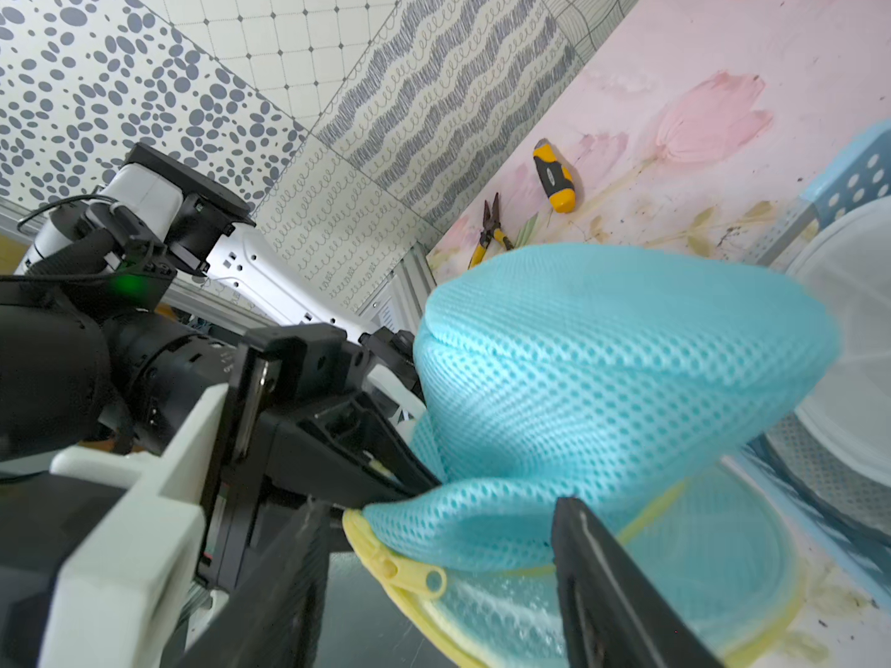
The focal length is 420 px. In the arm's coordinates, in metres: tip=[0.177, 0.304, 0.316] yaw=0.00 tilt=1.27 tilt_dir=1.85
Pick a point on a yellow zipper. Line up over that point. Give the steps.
Yellow zipper: at (412, 572)
Spot straight below the gripper: (768, 616)
Offset right in the image ≈ -0.042 m
Offset up in the image ≈ -0.002 m
Image right, in the arm's axes = (cos(yaw), sin(yaw)) = (cos(0.00), sin(0.00)) = (1.000, 0.000)
Image up, in the arm's axes = (-sin(yaw), cos(yaw)) = (0.000, 1.000)
Move = offset right * image right + offset up * image up = -0.042 * (1.000, 0.000) + (-0.002) * (0.000, 1.000) = (-0.042, -0.002) m
Target = tip + move = (0.177, 0.304) + (-0.042, -0.002) = (0.135, 0.302) m
Length of the move = sqrt((-0.042)^2 + (-0.002)^2) = 0.042 m
Already lined up (within 0.02 m)? 0.042 >= 0.02, so no
